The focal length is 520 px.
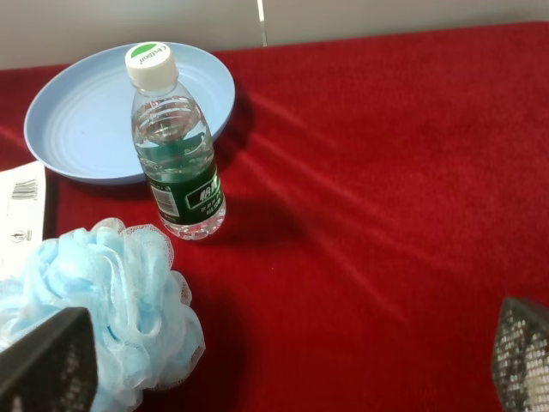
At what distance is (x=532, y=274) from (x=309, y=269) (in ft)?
0.585

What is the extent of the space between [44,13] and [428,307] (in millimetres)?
568

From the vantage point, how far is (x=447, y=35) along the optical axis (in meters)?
0.645

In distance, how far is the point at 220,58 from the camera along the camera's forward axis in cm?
65.2

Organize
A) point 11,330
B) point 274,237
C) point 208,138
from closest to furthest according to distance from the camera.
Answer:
1. point 11,330
2. point 208,138
3. point 274,237

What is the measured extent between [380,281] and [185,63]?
36.7 cm

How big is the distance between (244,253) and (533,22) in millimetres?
474

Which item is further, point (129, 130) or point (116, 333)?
point (129, 130)

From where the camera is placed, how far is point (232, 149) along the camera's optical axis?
1.788 feet

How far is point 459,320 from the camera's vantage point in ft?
1.322

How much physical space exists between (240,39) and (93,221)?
1.059 ft

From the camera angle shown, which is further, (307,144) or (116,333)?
(307,144)

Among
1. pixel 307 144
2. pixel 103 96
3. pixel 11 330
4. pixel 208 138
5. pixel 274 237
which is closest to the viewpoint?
pixel 11 330

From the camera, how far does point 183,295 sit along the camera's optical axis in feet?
1.267

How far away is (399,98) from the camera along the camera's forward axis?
1.890 feet

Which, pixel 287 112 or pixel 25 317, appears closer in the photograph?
pixel 25 317

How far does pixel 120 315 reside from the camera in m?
0.327

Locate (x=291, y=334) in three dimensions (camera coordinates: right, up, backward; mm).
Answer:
(11, -99, -407)

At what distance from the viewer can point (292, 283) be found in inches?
17.15

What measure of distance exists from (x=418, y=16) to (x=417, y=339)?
443 mm

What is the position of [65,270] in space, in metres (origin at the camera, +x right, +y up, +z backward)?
(-0.134, -0.041, -0.335)

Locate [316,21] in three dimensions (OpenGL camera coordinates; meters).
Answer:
(0.050, 0.235, -0.668)

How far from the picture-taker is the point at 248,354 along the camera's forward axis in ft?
1.312
